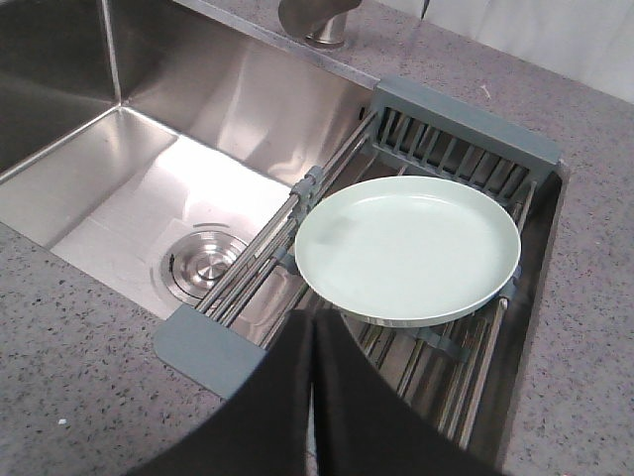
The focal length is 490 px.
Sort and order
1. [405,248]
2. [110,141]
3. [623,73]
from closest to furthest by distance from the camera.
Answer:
[405,248] → [623,73] → [110,141]

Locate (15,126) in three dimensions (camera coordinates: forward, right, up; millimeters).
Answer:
(597, -363, 116)

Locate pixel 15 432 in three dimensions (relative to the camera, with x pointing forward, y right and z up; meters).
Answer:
(0.237, -0.144, -0.101)

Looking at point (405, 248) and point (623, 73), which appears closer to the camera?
point (405, 248)

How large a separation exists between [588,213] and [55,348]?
41.7cm

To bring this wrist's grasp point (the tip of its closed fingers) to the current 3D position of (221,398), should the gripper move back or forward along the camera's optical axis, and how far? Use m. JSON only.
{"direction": "forward", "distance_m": 0.147}

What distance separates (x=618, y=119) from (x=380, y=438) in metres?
0.598

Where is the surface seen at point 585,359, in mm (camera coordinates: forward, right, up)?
(326, 177, -90)

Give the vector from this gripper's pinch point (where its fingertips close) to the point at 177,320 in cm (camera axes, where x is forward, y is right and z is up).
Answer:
(17.1, -8.2, -2.8)

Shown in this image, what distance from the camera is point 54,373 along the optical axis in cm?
26.0

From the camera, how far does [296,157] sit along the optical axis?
62.7 centimetres

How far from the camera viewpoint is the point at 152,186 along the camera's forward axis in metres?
0.636

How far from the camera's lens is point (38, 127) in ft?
2.054

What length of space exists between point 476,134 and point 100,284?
36.5 cm

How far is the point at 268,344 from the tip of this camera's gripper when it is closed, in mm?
267

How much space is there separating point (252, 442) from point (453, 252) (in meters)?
0.366

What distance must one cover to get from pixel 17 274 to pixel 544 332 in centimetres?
33.6

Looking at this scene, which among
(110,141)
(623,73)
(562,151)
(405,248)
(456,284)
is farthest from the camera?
(110,141)

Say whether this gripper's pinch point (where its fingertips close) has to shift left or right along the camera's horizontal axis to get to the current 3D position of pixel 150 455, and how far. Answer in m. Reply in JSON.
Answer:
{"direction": "left", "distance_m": 0.081}

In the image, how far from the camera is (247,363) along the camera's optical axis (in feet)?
0.913

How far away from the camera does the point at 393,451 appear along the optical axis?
0.063 meters

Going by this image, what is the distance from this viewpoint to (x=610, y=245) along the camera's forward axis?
40.6 centimetres

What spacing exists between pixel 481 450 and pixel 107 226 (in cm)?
47.6

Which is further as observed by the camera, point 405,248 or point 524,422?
point 405,248

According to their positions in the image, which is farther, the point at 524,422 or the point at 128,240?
the point at 128,240

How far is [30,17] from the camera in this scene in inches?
21.63

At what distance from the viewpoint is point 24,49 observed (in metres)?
0.561
